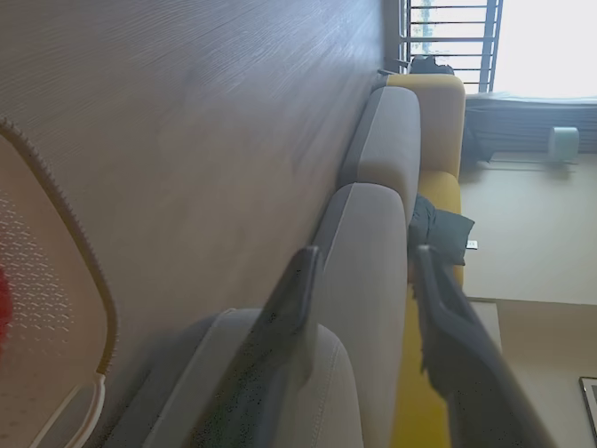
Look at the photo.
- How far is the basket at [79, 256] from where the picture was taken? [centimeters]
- 46.2cm
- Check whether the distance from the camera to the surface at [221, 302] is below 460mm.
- no
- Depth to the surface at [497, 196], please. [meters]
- 3.240m
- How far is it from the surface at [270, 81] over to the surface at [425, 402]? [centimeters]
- 126.2cm
